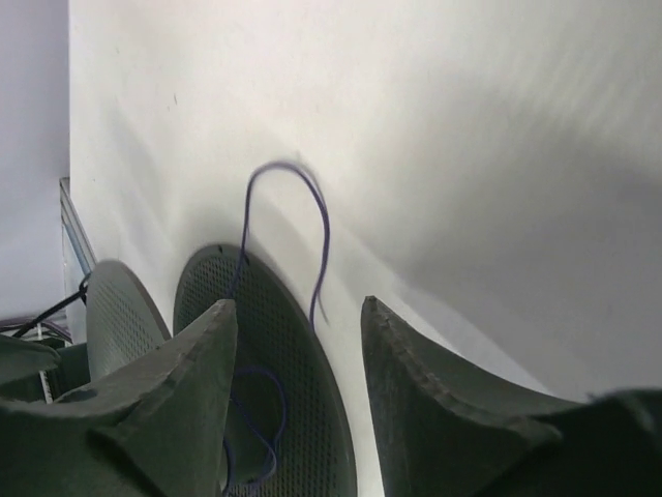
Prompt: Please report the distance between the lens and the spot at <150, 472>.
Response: 6.2 cm

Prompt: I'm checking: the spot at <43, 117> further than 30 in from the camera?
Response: No

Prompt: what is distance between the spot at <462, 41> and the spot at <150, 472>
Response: 13.2 cm

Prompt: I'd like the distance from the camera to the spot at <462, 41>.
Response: 13.1 cm

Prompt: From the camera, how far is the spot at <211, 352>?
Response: 10.2 cm

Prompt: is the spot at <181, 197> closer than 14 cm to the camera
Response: No

